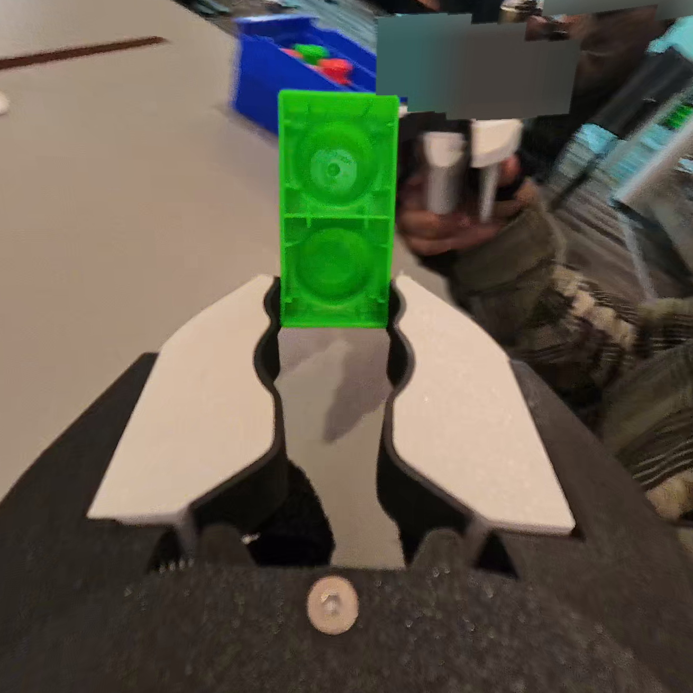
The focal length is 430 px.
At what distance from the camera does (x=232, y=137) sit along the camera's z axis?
496 millimetres

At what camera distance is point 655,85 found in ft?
4.950

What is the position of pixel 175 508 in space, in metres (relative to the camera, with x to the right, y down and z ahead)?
(-0.025, 0.023, 0.064)

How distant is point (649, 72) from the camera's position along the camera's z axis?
4.856 feet

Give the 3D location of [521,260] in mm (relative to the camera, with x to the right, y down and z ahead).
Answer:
(149, -78, 365)

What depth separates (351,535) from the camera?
276 mm

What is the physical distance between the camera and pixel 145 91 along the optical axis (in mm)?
476

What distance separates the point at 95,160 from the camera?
37.3cm

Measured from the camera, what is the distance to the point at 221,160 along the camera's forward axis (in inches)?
17.98

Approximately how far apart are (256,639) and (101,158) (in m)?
0.449

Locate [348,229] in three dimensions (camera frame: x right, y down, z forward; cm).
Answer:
(0.0, -3.4, 11.6)

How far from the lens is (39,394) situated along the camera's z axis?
244 millimetres

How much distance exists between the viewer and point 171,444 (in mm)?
73

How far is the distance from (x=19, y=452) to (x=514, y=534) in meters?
0.255
